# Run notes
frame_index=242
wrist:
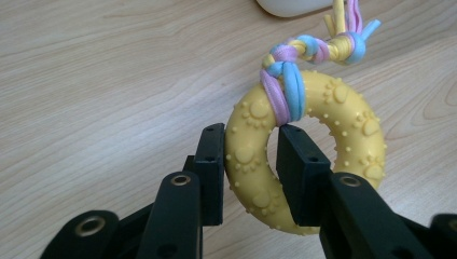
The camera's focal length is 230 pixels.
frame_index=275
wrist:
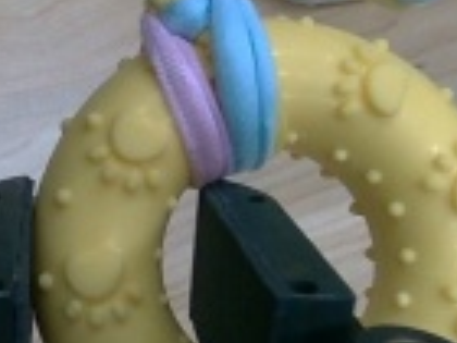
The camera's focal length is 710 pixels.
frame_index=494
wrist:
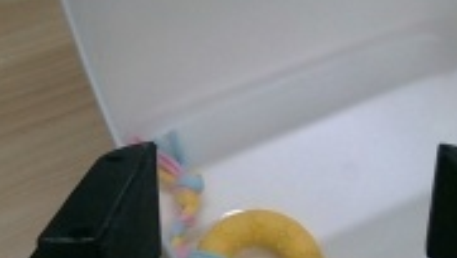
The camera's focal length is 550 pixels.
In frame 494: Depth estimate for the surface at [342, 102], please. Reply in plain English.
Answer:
The distance between the lens and the surface at [342, 102] is 36 cm.
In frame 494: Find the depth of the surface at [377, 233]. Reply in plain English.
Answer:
The surface at [377, 233] lies at roughly 31 cm from the camera.
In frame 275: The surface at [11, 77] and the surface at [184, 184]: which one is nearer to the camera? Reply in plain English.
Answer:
Of the surface at [11, 77] and the surface at [184, 184], the shallower in depth is the surface at [184, 184].
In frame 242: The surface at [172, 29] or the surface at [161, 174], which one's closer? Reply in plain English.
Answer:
Between the surface at [161, 174] and the surface at [172, 29], the one that comes first in depth is the surface at [161, 174].
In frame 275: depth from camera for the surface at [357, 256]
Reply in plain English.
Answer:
From where the picture was taken, the surface at [357, 256] is about 27 cm away.
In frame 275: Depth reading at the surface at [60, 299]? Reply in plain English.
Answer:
The photo places the surface at [60, 299] at a depth of 8 cm.
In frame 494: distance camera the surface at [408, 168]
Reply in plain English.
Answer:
The surface at [408, 168] is at a depth of 34 cm.
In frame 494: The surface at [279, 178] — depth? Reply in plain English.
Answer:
The camera depth at the surface at [279, 178] is 33 cm.
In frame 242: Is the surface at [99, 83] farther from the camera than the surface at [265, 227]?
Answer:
yes
